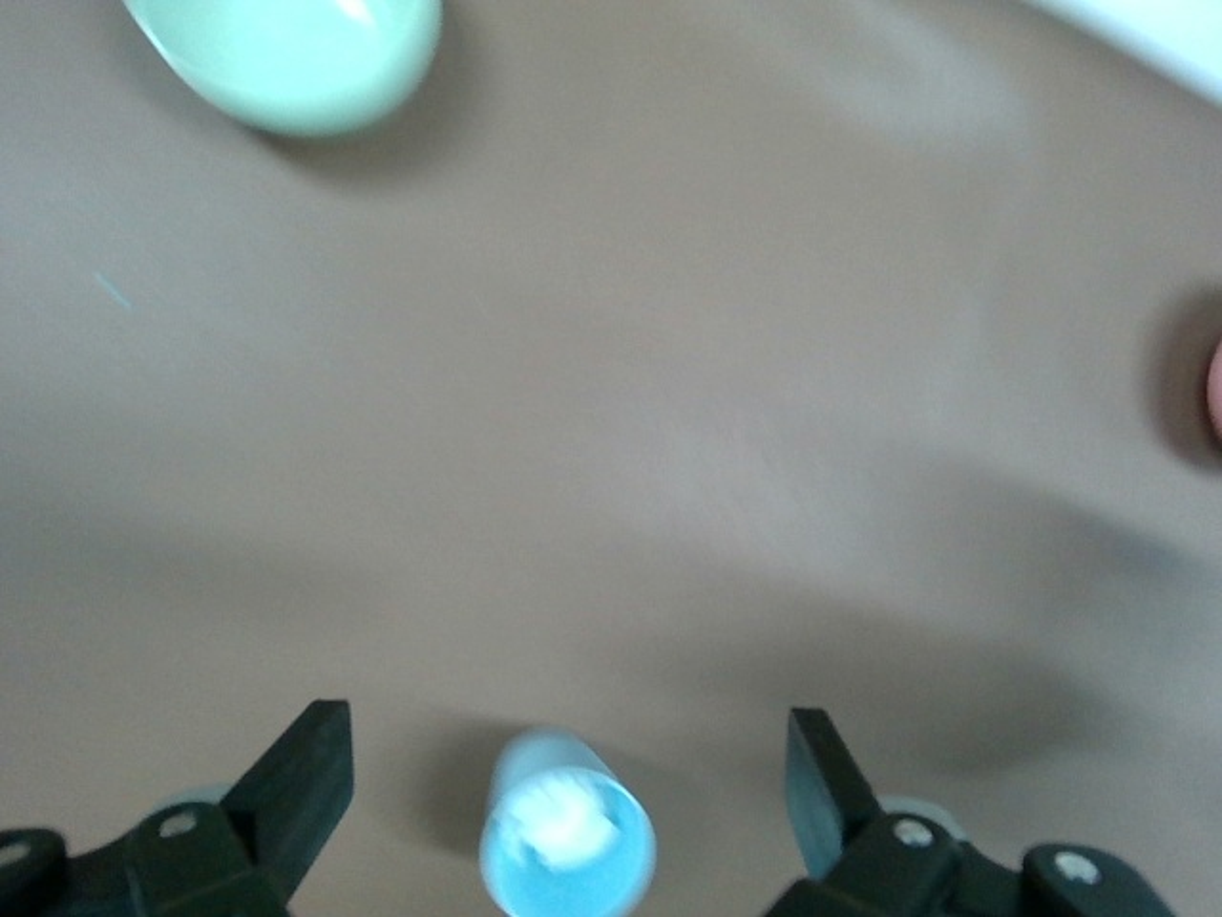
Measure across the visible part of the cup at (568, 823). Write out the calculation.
True size: about 7.2 cm
Opposite edges: (485, 823), (650, 823)
Apparent size = 650 - 485 = 165 px
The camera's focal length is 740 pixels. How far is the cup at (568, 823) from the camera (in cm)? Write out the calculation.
Depth = focal length * true size / apparent size = 740 * 7.2 / 165 = 32.3 cm
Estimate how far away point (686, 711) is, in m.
0.436
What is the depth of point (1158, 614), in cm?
50.3
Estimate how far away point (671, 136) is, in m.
0.426
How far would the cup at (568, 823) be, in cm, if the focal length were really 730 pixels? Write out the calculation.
Depth = focal length * true size / apparent size = 730 * 7.2 / 165 = 31.9 cm
